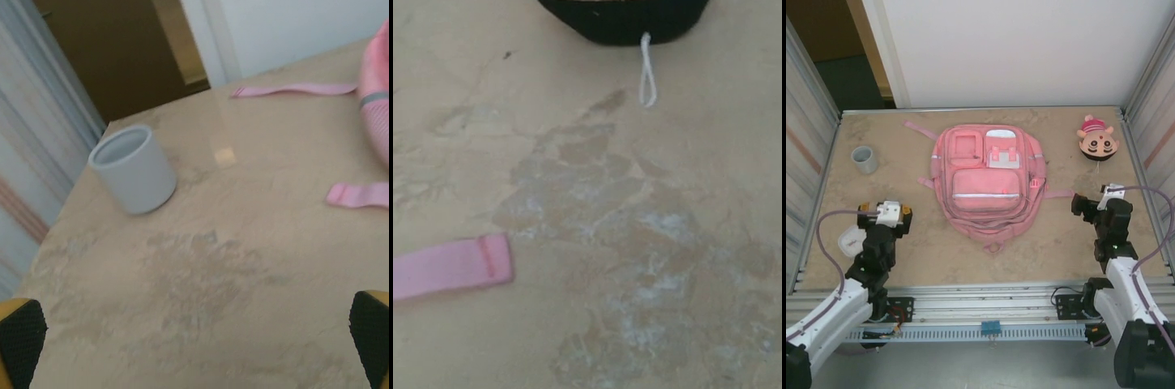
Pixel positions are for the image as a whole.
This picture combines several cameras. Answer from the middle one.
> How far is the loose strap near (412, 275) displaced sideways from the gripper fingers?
Left by 3.0 inches
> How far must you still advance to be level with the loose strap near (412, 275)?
4.3 inches
